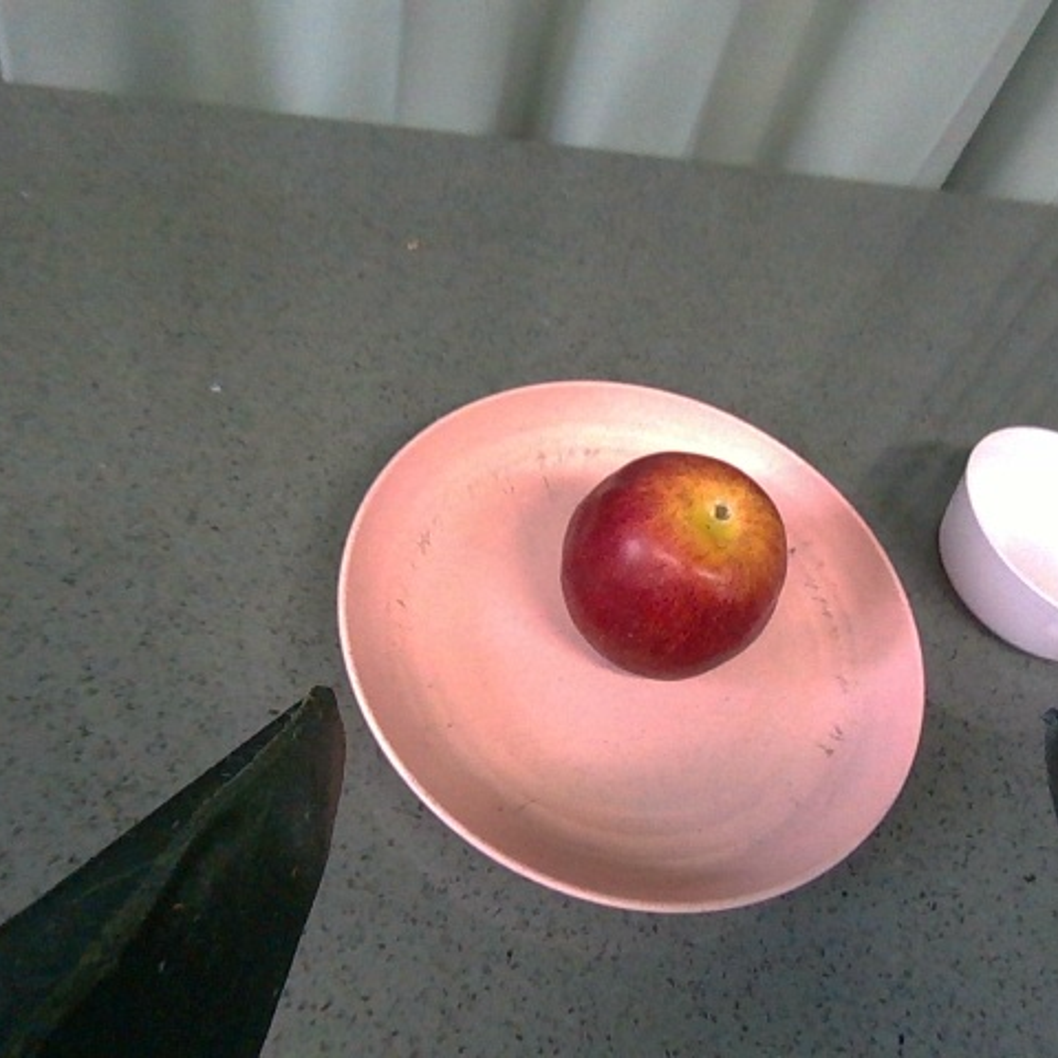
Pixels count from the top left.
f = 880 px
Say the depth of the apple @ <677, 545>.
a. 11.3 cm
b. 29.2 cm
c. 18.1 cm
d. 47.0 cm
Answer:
b
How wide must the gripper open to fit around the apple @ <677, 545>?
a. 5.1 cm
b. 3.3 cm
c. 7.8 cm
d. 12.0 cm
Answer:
c
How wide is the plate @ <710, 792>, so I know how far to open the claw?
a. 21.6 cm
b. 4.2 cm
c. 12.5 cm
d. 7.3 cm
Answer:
a
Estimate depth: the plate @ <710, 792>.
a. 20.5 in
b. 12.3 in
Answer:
b
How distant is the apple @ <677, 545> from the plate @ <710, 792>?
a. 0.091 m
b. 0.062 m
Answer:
a
